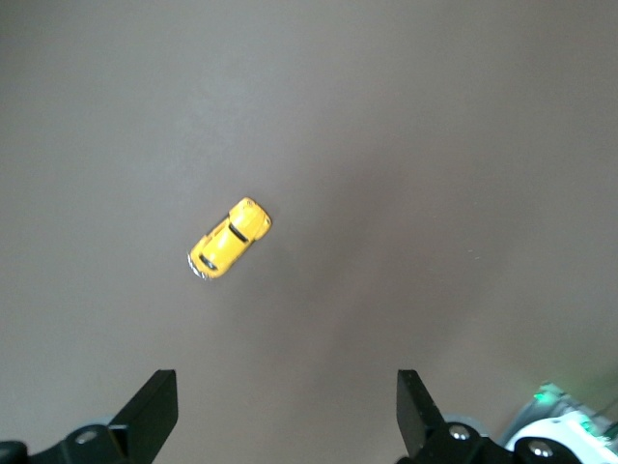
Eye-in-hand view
- Report the horizontal and vertical correction that brings the gripper in line with the yellow beetle car. A rough figure will do.
- 0.06 m to the left / 0.05 m up
- What forward advance puts the fingertips level with the yellow beetle car? A rough figure will do.
- Roughly 0.28 m
